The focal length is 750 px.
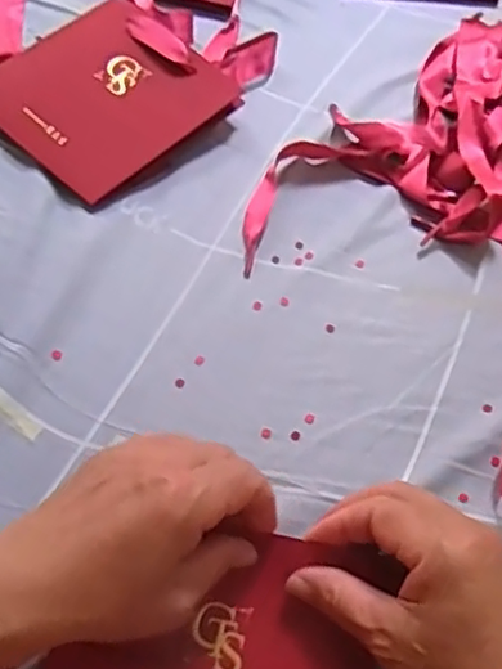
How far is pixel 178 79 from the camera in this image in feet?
1.794

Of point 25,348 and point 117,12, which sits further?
point 117,12

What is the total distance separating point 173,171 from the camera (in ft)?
1.716

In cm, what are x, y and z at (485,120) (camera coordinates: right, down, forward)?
(16.9, -15.1, 55.2)

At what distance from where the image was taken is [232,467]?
32.2 centimetres

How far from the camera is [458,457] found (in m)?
0.403

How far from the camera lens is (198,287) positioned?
1.527 ft

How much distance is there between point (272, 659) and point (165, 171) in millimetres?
329

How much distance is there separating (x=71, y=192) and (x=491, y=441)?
11.96 inches

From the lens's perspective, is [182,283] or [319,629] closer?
[319,629]

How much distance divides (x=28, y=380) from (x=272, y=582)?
17.6 centimetres

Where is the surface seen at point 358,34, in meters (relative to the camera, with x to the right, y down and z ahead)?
(0.089, -0.244, 0.643)

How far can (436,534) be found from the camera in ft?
0.973

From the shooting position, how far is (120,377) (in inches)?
16.65

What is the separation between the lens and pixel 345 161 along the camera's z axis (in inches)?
21.32

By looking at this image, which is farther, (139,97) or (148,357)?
(139,97)

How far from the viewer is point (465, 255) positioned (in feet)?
1.629

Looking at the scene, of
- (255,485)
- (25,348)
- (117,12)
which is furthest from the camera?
(117,12)

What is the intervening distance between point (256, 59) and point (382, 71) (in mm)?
103

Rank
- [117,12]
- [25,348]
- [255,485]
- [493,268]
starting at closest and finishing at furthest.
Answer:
[255,485]
[25,348]
[493,268]
[117,12]

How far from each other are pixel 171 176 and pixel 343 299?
0.149 m

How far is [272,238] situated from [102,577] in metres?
0.270

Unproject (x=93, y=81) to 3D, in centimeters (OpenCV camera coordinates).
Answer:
(-10.8, -17.2, 53.9)
